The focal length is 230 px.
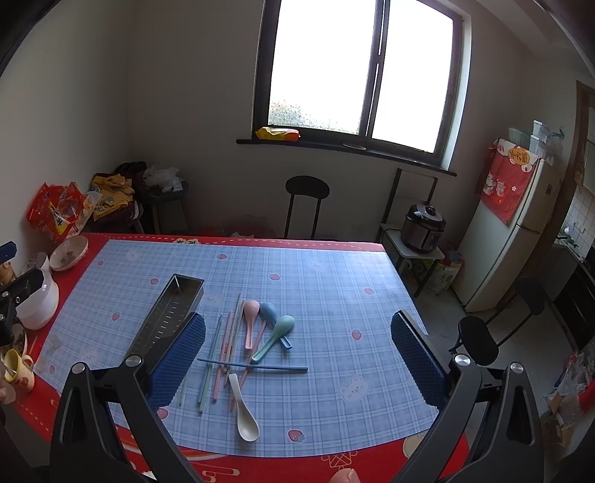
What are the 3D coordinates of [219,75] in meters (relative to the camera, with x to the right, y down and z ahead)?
(-0.430, -0.967, 0.962)

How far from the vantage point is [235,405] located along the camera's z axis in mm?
341

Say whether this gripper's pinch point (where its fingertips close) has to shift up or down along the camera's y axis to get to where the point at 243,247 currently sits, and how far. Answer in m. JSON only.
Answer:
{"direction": "up", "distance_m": 0.036}

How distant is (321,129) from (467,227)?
4.911ft

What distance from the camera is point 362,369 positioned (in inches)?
16.85

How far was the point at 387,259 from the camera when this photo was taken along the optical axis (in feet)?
2.461

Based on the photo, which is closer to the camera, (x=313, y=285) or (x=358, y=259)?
(x=313, y=285)

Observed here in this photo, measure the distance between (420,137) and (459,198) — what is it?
606mm

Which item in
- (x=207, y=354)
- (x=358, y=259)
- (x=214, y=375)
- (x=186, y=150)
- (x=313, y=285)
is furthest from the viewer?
(x=186, y=150)

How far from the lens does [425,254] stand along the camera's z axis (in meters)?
1.324

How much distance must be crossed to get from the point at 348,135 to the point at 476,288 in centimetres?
150.5

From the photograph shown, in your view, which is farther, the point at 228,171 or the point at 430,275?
the point at 430,275

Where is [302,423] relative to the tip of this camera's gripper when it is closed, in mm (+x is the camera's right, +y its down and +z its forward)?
(9, 285, 198)

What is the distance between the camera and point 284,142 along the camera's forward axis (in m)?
1.220

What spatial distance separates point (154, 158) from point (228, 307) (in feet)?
3.986

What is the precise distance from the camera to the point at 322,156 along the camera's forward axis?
4.263 ft

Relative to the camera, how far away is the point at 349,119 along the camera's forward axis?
1.291 m

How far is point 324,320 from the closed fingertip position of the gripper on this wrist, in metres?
0.429

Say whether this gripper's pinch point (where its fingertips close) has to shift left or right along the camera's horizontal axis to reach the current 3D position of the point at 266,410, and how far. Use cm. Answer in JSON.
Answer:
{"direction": "left", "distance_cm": 5.6}

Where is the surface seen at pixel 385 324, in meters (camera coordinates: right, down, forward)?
(0.228, 0.195, 0.530)

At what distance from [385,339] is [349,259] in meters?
0.305

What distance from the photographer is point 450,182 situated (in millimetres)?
1427

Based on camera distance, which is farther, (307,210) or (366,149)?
(307,210)

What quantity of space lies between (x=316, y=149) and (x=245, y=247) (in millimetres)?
845

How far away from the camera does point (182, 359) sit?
85 mm

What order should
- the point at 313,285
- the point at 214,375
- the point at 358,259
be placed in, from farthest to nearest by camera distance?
the point at 358,259, the point at 313,285, the point at 214,375

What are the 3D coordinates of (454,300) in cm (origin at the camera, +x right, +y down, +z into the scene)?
(135.1, 45.1, 158.1)
